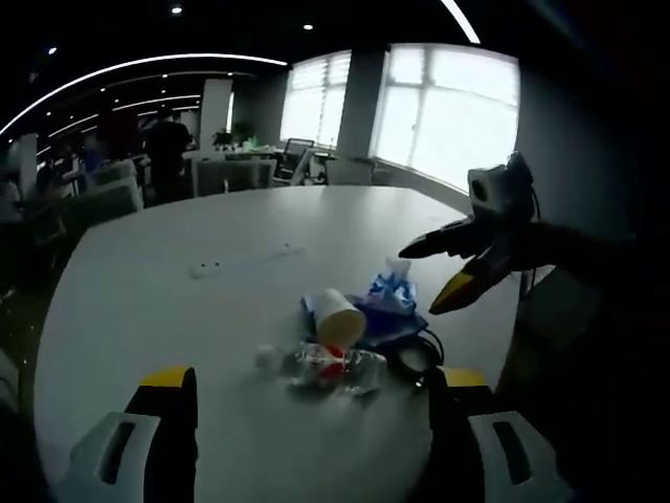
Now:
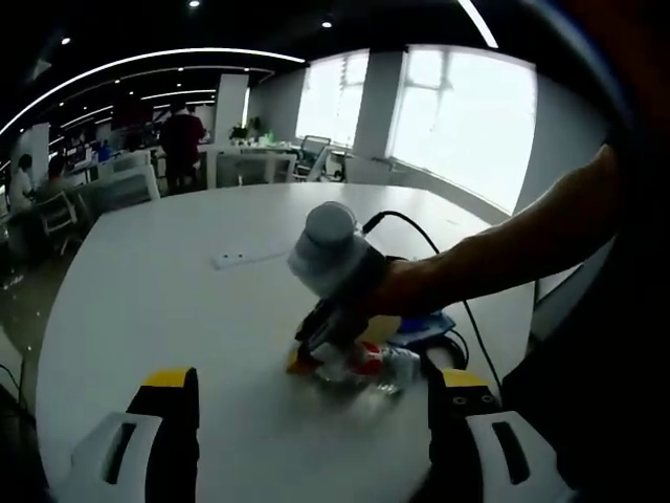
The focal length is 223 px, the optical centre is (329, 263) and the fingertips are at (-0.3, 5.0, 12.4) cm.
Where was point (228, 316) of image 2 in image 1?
[210, 323]
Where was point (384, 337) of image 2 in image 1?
[351, 340]
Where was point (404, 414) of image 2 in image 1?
[376, 415]
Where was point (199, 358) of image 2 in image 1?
[187, 362]
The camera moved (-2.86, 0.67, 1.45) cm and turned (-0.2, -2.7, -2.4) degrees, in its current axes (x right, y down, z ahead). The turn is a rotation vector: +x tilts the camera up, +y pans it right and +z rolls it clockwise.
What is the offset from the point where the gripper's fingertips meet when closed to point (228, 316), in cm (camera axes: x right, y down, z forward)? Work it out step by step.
Same point in image 1: (210, 323)
Lens distortion: too large to triangulate
Estimated depth ~ 32.5 cm
Right of the camera ~ -16.2 cm
Down from the camera ~ 8.5 cm
From the fingertips = (right, down, depth) - fingertips = (-16.2, 8.5, 32.5) - (-0.3, 5.0, 12.4) = (-15.9, 3.5, 20.1) cm
Between the fingers? no
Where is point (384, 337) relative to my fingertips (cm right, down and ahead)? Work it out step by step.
Same point in image 1: (351, 340)
Lens distortion: too large to triangulate
Estimated depth ~ 29.1 cm
Right of the camera ~ 7.7 cm
Down from the camera ~ 10.3 cm
From the fingertips = (right, down, depth) - fingertips = (7.7, 10.3, 29.1) - (-0.3, 5.0, 12.4) = (8.0, 5.3, 16.7) cm
Between the fingers? no
